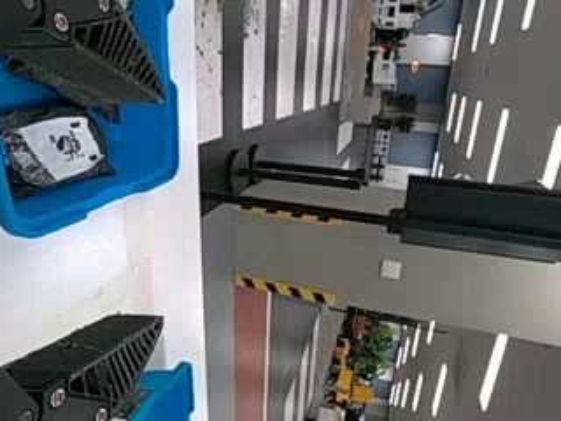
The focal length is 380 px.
- nearest pick (the spot at [468, 395], the spot at [482, 328]): The spot at [482, 328].
- distance the spot at [374, 27] to the spot at [423, 28]: 2.44 m.
- deeper object, the spot at [377, 256] vs the spot at [374, 27]: The spot at [374, 27].
- depth reading for the spot at [423, 28]: 10.41 m.
- the spot at [321, 21] depth estimate: 4.38 m.
- Euclidean distance the spot at [377, 256] to the spot at [502, 299]: 0.84 m.
